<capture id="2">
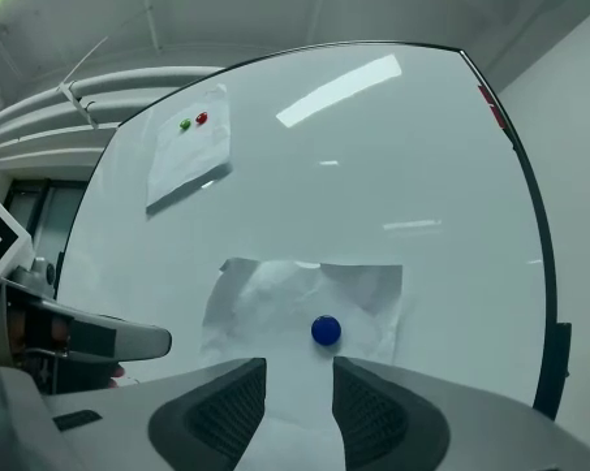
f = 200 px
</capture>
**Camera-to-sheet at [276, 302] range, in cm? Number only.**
20.4

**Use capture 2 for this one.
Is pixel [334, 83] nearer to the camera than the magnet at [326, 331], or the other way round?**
magnet at [326, 331]

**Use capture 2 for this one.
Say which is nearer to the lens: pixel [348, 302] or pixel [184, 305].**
pixel [348, 302]

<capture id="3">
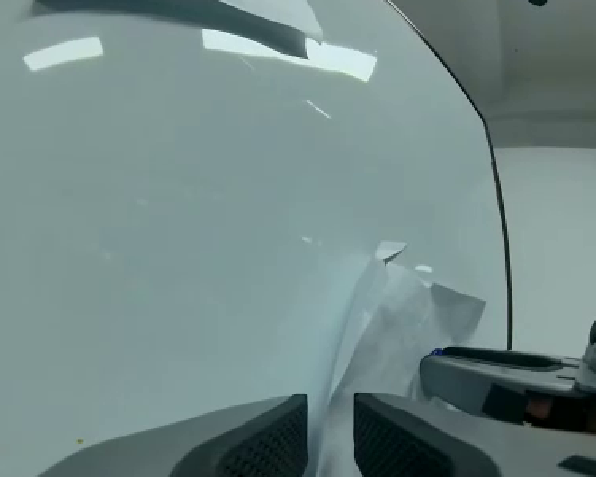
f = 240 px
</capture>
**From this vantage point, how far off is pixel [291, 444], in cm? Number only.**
8.1

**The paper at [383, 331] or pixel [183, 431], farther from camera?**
paper at [383, 331]

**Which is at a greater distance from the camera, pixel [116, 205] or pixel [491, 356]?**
pixel [491, 356]

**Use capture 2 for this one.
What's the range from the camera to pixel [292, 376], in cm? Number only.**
17.2

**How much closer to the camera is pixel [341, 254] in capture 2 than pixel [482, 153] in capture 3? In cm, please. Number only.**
18.9

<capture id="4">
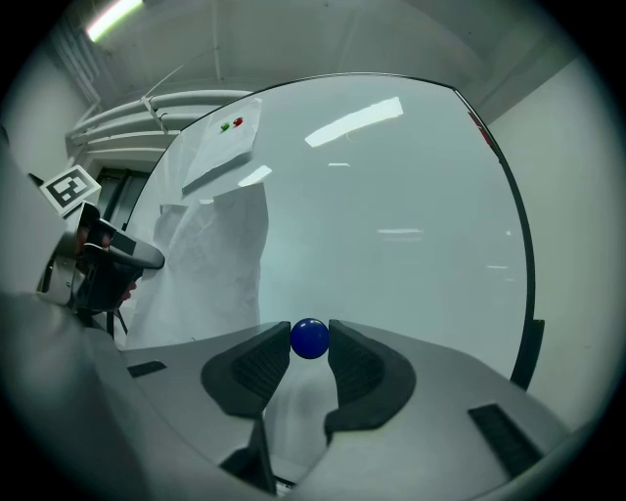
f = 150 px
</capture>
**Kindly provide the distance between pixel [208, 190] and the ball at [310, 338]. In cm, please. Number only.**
29.6

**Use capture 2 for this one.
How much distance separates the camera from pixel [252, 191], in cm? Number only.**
27.0

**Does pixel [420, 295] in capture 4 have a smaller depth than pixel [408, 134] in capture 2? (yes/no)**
Yes.

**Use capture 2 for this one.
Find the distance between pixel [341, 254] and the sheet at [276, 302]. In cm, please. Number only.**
8.8

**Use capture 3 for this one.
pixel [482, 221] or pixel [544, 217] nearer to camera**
pixel [482, 221]

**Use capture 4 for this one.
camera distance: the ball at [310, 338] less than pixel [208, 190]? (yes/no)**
Yes.

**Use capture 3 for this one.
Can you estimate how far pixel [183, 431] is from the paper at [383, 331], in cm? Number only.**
11.5

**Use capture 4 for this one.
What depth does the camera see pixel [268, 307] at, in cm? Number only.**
14.6

